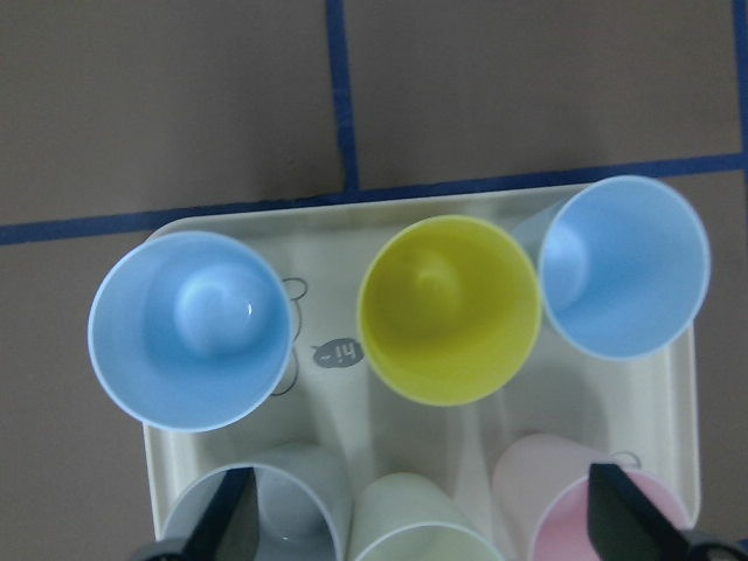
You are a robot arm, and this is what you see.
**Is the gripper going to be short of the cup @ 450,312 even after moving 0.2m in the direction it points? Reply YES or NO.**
NO.

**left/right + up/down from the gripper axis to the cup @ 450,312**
Right: 0.025m and up: 0.027m.

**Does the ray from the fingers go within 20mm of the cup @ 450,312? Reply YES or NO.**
NO.

